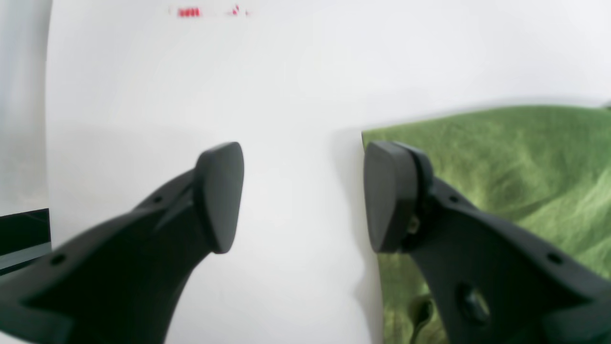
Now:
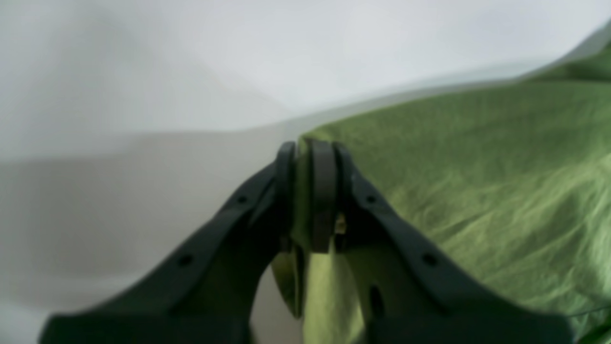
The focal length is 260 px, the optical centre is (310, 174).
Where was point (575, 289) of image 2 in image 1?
out of view
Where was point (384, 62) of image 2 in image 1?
[475, 88]
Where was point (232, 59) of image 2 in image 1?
[381, 79]
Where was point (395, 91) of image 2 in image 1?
[481, 106]
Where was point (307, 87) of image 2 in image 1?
[423, 98]
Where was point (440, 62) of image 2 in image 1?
[514, 91]
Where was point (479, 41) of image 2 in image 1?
[543, 80]
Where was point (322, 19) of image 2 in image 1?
[438, 61]
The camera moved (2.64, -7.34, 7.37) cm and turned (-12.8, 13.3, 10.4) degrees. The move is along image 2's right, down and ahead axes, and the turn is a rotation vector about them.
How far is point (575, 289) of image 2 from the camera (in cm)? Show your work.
In image 1: out of view, so can't triangulate
Depth: about 14.9 cm
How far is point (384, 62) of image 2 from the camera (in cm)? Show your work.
In image 1: (475, 88)
Lens distortion: small
Corrected for the turn = (475, 88) rotated by (12.8, -13.3, -10.4) degrees = (391, 7)
Parallax in y = 7 - 62 = -55 px
Pixels from centre = 7 - 174 = -167 px
Depth = (focal length * move down - pixels from centre * move ahead) / parallax = (260 * (-7.34) - (-167) * 7.37) / (-55) = (-1908.4 - (-1230.79)) / (-55) = -677.61 / (-55) = 12.3 cm
